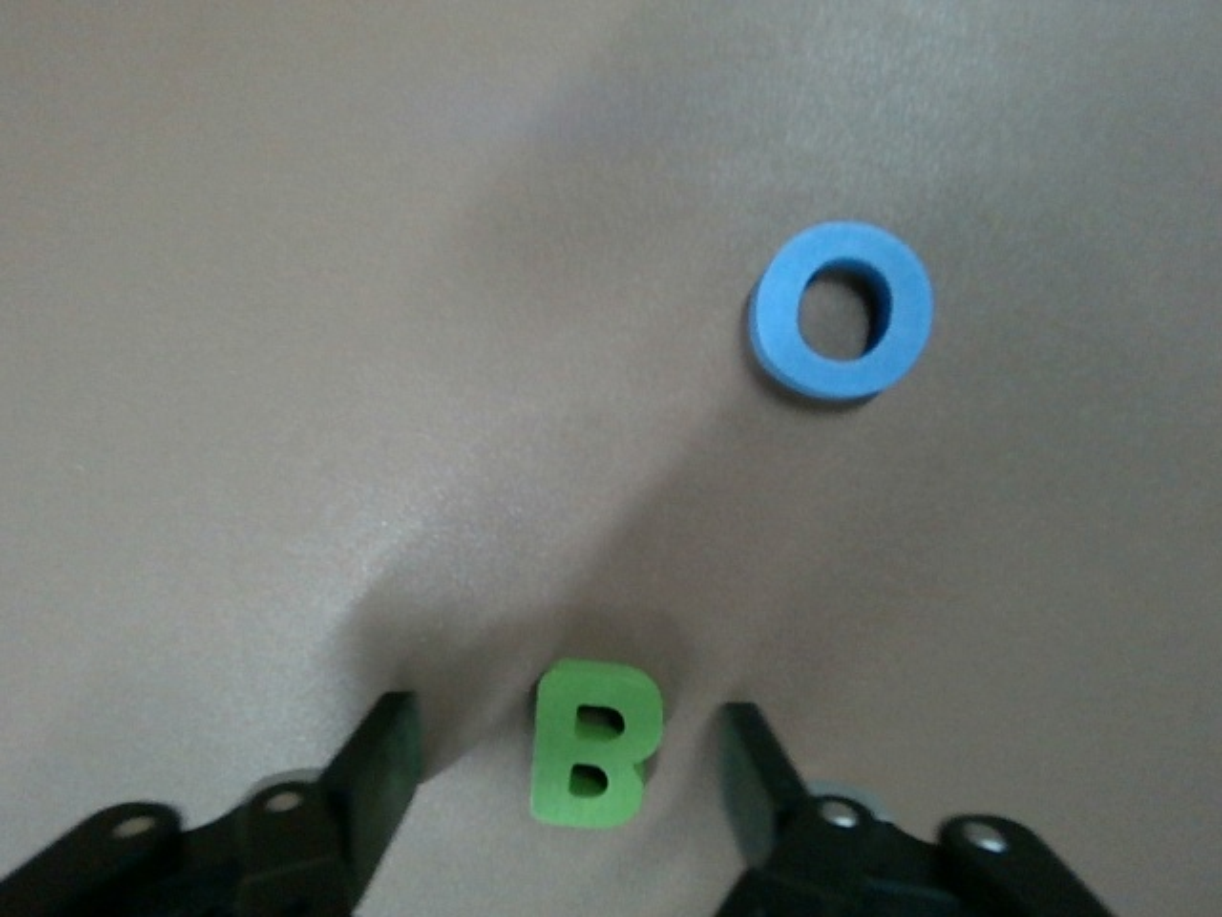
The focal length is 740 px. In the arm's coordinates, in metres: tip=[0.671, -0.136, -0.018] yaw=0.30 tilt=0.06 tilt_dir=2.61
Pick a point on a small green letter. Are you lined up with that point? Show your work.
Small green letter: pixel (600, 707)
Spot straight below the gripper: (570, 746)
Error right in the image ≈ 0.008 m
Error up in the image ≈ 0.014 m
Image right, in the arm's axes = (cos(yaw), sin(yaw)) = (cos(0.30), sin(0.30)) = (0.955, 0.296)
Image up, in the arm's axes = (-sin(yaw), cos(yaw)) = (-0.296, 0.955)
Move = error right × image right + error up × image up = 0.008 × (0.955, 0.296) + 0.014 × (-0.296, 0.955) = (0.003, 0.016) m
Target = tip + move = (0.671, -0.136) + (0.003, 0.016) = (0.674, -0.120) m
Length of the move = √(0.003² + 0.016²) = 0.016 m
Lined up (within 0.02 m)? 0.016 < 0.02, so yes
